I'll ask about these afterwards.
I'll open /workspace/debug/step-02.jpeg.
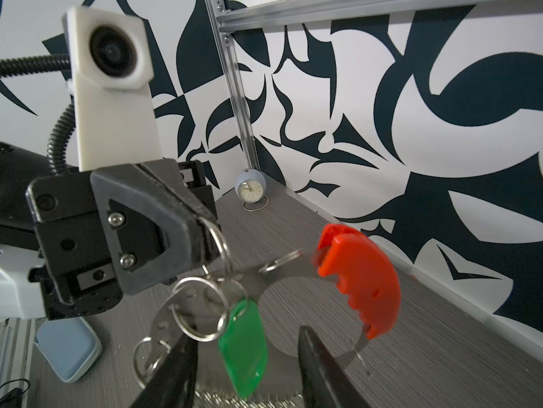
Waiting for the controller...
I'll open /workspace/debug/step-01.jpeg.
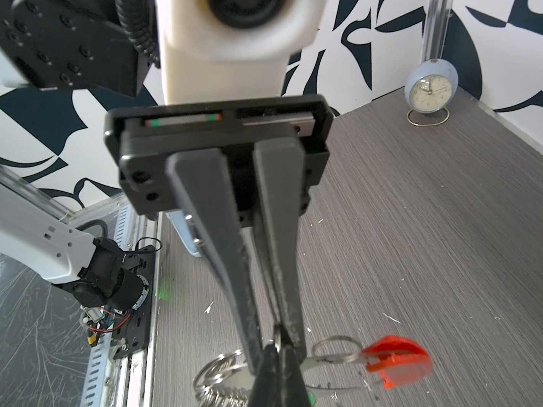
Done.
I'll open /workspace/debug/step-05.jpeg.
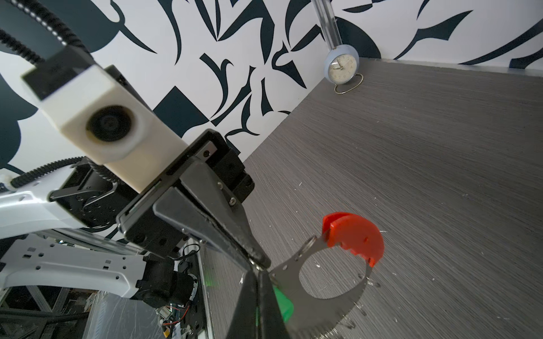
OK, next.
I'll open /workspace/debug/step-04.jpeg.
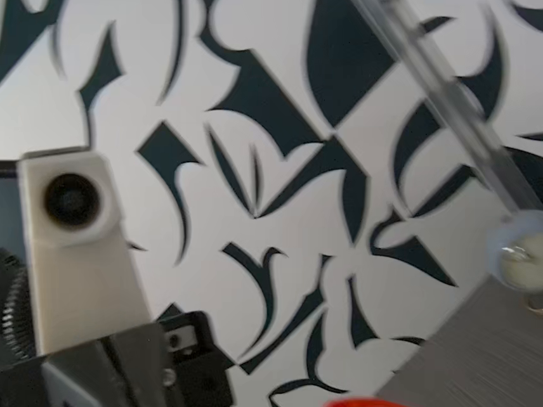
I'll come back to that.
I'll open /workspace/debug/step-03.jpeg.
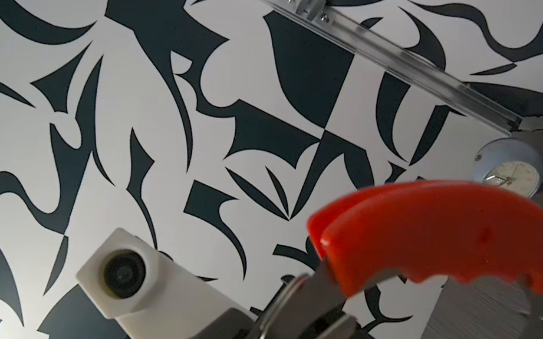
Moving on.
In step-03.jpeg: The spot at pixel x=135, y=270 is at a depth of 0.185 m.
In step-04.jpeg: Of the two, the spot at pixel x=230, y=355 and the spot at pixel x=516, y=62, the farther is the spot at pixel x=230, y=355.
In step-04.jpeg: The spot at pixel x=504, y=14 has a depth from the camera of 0.498 m.
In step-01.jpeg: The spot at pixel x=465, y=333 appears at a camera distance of 0.310 m.
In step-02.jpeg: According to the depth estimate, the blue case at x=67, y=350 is 0.417 m from the camera.
